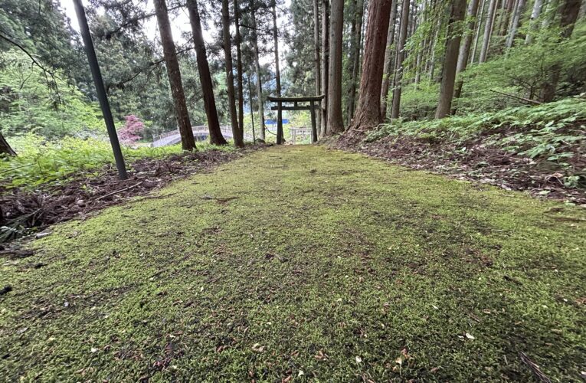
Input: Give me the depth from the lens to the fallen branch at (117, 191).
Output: 4.252 meters
